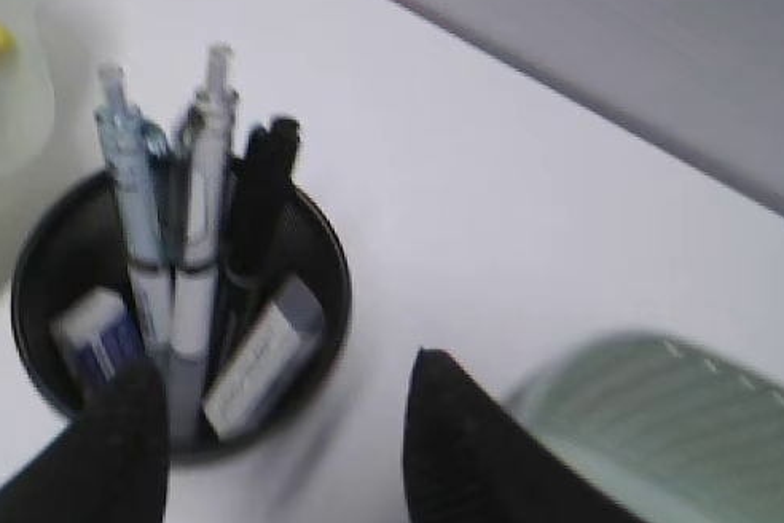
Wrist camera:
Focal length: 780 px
(1) Does the width of the black pen exceed 0.9 in?
Solution: no
(2) If you measured straight from the pen holder at (75, 251) to the black pen at (258, 201) with a ruler, what would you get? (in inches) Roughly is fine. Digits only.
Solution: 2
